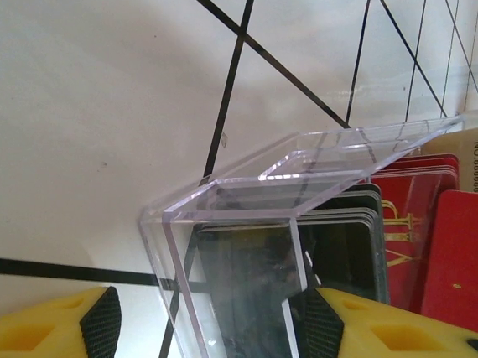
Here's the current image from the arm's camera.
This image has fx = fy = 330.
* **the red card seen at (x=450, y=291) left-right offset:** right 7.9 cm
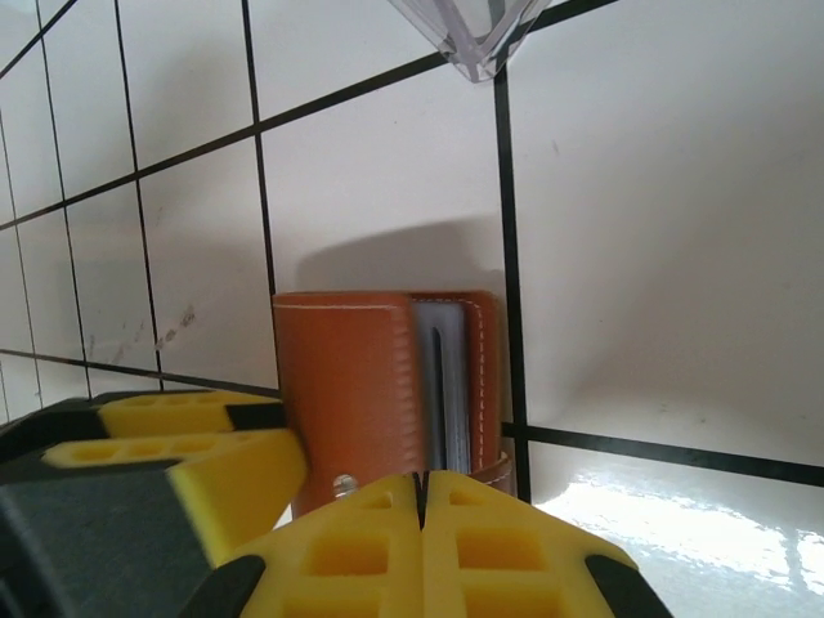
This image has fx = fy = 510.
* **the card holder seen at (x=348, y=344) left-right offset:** left 1.8 cm
